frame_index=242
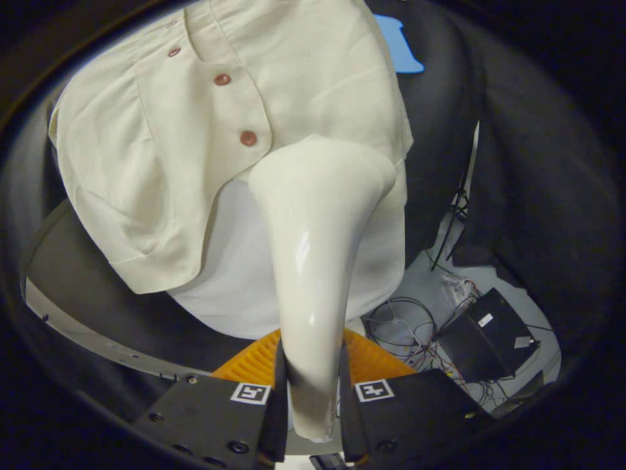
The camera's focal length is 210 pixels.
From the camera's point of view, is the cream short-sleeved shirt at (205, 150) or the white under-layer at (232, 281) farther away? My answer is the white under-layer.
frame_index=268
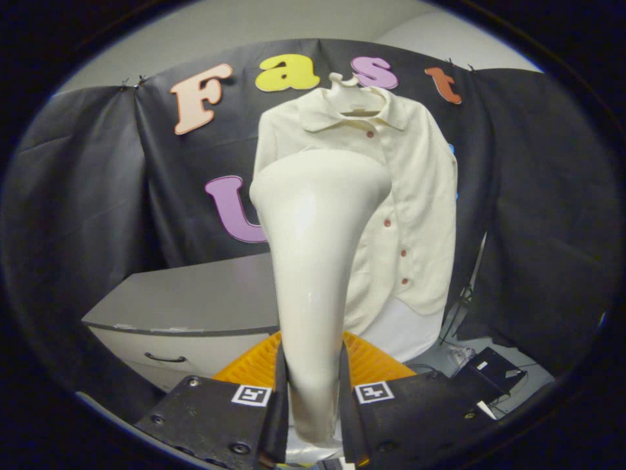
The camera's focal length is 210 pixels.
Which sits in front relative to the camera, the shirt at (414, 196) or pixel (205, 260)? The shirt at (414, 196), by the look of it.
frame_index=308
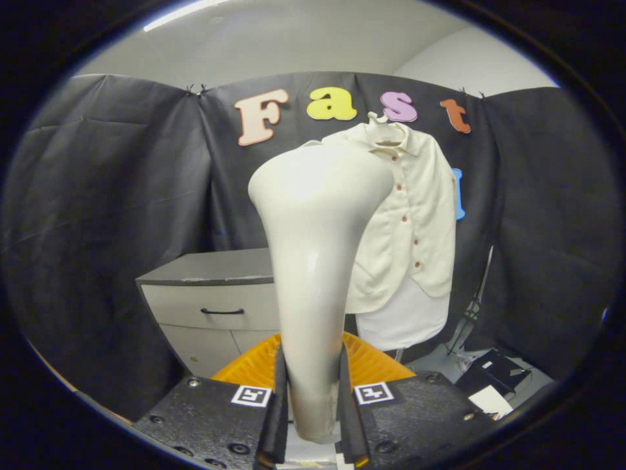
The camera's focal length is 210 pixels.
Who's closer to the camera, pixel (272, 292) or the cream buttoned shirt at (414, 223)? Pretty sure it's pixel (272, 292).
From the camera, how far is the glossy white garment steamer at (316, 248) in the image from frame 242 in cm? It's 10.3 centimetres away.
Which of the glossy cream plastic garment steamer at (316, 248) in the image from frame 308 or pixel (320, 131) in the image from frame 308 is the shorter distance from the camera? Looks like the glossy cream plastic garment steamer at (316, 248) in the image from frame 308.
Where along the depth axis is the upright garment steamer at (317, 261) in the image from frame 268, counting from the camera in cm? 10.2 centimetres.
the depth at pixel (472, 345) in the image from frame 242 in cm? Estimated at 49.4 centimetres.
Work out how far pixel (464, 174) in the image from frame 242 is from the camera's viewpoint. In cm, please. About 69.0 centimetres from the camera.
